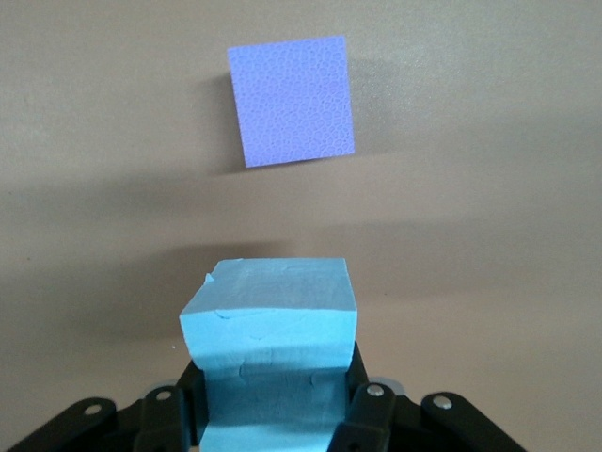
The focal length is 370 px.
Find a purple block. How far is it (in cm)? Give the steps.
Location: (292, 85)
Endpoints: (285, 42), (299, 160)
Size in pixels = √((299 − 285)² + (160 − 42)²) = 119 px
Real size ≈ 5.5 cm
Depth = focal length × real size / size in pixels = 370 × 5.5 / 119 = 17.1 cm
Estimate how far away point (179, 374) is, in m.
0.280
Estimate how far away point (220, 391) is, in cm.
13.0
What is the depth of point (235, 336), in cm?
12.4
